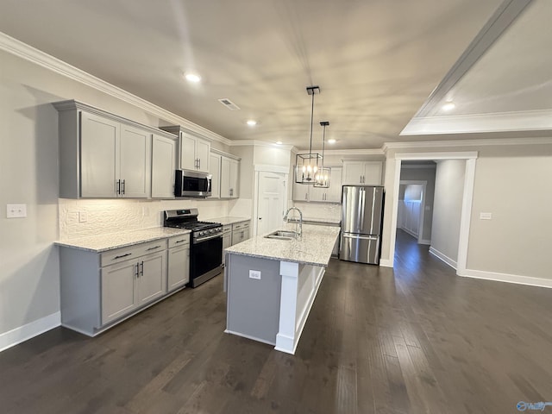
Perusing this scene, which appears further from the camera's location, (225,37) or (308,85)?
(308,85)

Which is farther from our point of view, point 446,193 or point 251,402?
point 446,193

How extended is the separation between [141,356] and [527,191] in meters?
6.43

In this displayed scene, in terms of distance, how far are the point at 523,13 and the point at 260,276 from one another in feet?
9.60

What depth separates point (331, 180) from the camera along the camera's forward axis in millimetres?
6000

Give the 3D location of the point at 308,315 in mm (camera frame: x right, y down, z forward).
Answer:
(410, 1373, 2938)

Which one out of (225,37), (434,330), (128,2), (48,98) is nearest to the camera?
(128,2)

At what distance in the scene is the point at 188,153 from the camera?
3.69m

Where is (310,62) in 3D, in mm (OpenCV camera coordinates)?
(311, -1318, 2113)

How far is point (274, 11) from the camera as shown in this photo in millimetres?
1552

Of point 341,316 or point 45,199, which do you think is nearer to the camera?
point 45,199

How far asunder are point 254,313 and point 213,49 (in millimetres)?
2520

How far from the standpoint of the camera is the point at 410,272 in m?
4.80

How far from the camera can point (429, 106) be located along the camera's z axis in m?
3.44

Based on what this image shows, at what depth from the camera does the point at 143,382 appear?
1815 mm

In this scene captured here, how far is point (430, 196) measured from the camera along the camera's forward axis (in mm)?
7707

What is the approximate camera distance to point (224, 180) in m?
4.86

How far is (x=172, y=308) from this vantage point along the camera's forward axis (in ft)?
9.69

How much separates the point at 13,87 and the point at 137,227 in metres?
1.84

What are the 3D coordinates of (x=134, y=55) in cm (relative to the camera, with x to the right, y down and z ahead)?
(-129, -138, 212)

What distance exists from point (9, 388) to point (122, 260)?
44.8 inches

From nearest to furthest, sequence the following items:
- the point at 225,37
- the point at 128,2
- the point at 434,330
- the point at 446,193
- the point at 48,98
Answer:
the point at 128,2 → the point at 225,37 → the point at 48,98 → the point at 434,330 → the point at 446,193

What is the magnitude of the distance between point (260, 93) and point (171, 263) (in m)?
2.49
